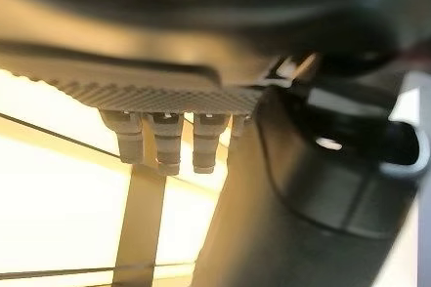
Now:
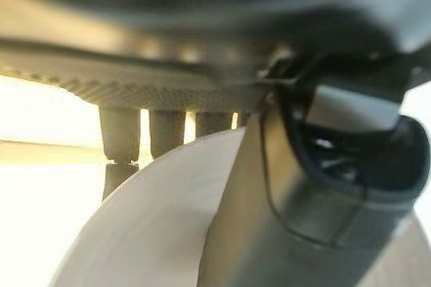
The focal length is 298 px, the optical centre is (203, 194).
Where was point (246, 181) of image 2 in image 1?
moved
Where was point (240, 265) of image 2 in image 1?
moved
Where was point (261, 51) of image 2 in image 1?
on the gripper
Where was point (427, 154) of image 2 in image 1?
on the gripper
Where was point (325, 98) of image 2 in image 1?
moved
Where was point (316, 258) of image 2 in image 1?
on the gripper
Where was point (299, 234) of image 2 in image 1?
on the gripper
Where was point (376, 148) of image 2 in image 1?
on the gripper
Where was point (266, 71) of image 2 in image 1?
on the gripper
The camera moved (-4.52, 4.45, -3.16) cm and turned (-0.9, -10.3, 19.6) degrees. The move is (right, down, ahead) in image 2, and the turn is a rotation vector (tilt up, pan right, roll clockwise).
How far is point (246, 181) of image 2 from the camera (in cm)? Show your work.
Match in image 1: it moved, so can't triangulate
Estimated depth: about 7.1 cm
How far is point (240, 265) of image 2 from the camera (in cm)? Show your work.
Match in image 1: it moved, so can't triangulate
Estimated depth: about 7.8 cm
